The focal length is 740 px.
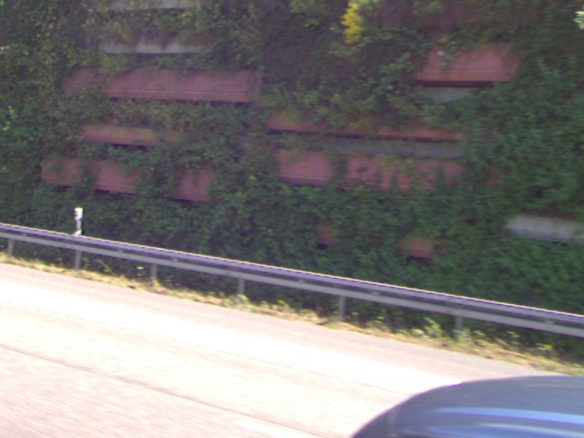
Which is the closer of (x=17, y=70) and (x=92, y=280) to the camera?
(x=92, y=280)

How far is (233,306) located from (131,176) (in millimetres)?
6599

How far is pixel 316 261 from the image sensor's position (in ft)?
54.2

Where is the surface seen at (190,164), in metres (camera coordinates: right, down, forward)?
(-2.55, -1.32, 18.39)

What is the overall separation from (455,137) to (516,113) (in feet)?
4.35

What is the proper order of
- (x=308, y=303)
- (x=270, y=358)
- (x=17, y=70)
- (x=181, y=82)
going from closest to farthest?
(x=270, y=358) → (x=308, y=303) → (x=181, y=82) → (x=17, y=70)

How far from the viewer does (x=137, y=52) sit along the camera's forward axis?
19.9 metres

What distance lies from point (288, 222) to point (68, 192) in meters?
6.17

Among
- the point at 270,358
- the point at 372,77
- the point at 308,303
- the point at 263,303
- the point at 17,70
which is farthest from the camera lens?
the point at 17,70

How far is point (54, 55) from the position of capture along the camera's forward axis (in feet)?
66.4

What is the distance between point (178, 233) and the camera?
17.5 meters

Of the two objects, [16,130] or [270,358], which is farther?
[16,130]

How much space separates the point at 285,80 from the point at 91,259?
6.24 metres

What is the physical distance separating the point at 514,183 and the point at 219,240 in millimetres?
6353

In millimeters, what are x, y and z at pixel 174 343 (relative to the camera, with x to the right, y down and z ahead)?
(-1390, 1425, 8673)

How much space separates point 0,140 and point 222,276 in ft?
31.1

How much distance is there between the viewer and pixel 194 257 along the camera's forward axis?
56.0 ft

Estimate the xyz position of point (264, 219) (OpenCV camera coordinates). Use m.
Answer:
(-0.66, 0.02, 17.09)

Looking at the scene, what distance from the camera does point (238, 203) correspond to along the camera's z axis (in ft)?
55.6

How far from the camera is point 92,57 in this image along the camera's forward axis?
65.8 ft

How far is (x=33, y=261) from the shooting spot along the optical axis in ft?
56.6

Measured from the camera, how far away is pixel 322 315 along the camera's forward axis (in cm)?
1492
